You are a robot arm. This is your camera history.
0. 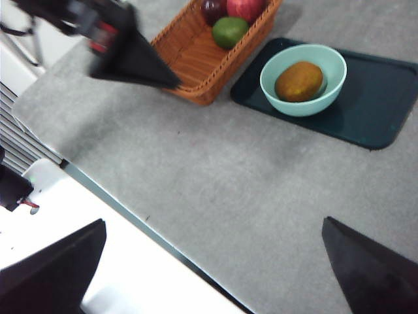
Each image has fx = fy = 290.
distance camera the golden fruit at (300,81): The z-distance from the camera to the golden fruit at (300,81) is 17.2 inches.
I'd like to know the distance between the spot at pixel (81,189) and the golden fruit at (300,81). Measured point to point, the spot at pixel (81,189) and the golden fruit at (300,81) are 16.0 inches apart.
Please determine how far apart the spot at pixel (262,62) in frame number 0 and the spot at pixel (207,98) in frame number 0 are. Going straight from the spot at pixel (262,62) in frame number 0 to the spot at pixel (207,98) in frame number 0 covers 5.2 inches.
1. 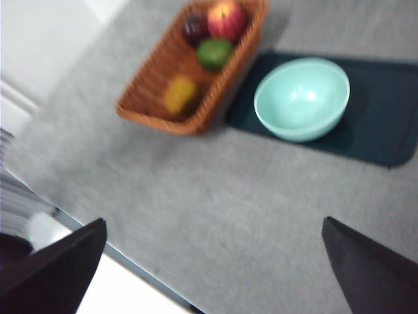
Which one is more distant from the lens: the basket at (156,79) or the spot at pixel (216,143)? Of the two, the basket at (156,79) and the spot at pixel (216,143), the farther is the basket at (156,79).
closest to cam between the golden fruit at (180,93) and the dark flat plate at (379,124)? Looking at the golden fruit at (180,93) and the dark flat plate at (379,124), the camera sits closer to the dark flat plate.
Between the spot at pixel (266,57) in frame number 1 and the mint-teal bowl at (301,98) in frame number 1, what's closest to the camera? Looking at the spot at pixel (266,57) in frame number 1 and the mint-teal bowl at (301,98) in frame number 1, the camera sits closer to the mint-teal bowl at (301,98) in frame number 1.
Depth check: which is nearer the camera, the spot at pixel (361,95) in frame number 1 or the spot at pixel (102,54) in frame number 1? When the spot at pixel (361,95) in frame number 1 and the spot at pixel (102,54) in frame number 1 are compared by distance to the camera, the closer is the spot at pixel (361,95) in frame number 1.
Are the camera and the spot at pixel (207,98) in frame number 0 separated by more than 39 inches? Nope.
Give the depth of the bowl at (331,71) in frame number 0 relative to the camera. In camera coordinates, the bowl at (331,71) in frame number 0 has a depth of 17.6 inches.
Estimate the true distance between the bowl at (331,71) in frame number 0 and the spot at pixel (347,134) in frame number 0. The 3D distance between the bowl at (331,71) in frame number 0 and the spot at pixel (347,134) in frame number 0 comes to 4.0 inches.
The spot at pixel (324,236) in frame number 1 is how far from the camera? The spot at pixel (324,236) in frame number 1 appears at a camera distance of 4.8 inches.
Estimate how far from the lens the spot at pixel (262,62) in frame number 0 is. Relative to the camera, the spot at pixel (262,62) in frame number 0 sits at a depth of 21.6 inches.
